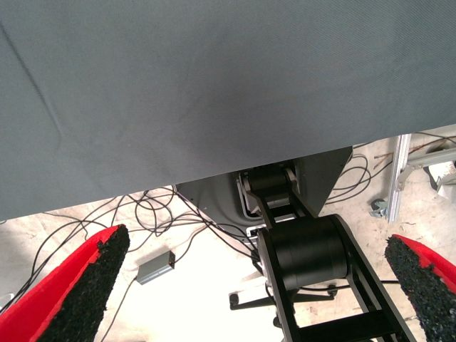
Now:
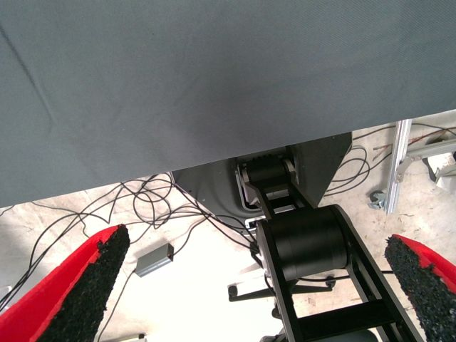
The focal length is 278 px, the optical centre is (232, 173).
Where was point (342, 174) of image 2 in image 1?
[343, 183]
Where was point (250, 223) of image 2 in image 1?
[251, 231]
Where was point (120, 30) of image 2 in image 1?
[127, 53]
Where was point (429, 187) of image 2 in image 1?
[430, 195]
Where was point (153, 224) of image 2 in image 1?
[155, 232]
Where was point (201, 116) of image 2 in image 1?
[203, 132]
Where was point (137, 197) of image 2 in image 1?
[139, 204]
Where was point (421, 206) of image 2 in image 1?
[423, 214]
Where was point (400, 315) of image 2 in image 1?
[399, 326]
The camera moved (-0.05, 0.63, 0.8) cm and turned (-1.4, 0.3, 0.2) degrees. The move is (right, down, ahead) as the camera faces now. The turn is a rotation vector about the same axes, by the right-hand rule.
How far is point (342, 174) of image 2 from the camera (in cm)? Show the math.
Match in image 1: (343, 183)
Lens distortion: small
With the camera's turn undone = (343, 183) rotated by (1.4, -0.3, -0.2) degrees = (341, 176)
Shift in y = 176 − 174 = 2 px, too small to triangulate
Estimated depth ≈ 130.5 cm
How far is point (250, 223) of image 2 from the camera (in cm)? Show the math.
Match in image 1: (251, 231)
Lens distortion: small
With the camera's turn undone = (251, 231) rotated by (1.4, -0.3, -0.2) degrees = (250, 224)
Shift in y = 224 − 223 = 1 px, too small to triangulate
Estimated depth ≈ 101.5 cm
